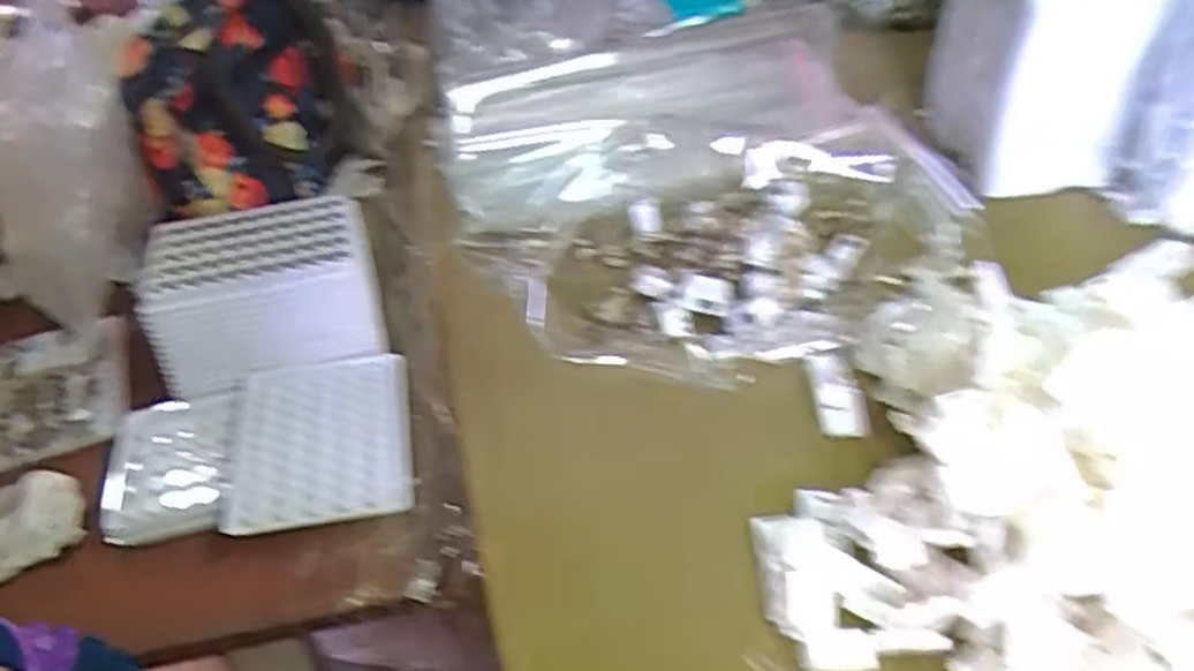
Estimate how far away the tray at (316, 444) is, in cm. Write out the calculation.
Edges: (228, 457), (412, 456)
Real size ≈ 10.5 cm
Size in pixels = sqrt((412 - 228)^2 + (457 - 456)^2) = 184 px
Focal length ≈ 910 px
Distance = focal length * real size / size in pixels = 910 * 10.5 / 184 = 51.9 cm
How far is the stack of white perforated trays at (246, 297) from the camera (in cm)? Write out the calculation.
Edges: (138, 320), (373, 264)
Real size ≈ 15.4 cm
Size in pixels = sqrt((373 - 138)^2 + (320 - 264)^2) = 242 px
Distance = focal length * real size / size in pixels = 910 * 15.4 / 242 = 57.9 cm
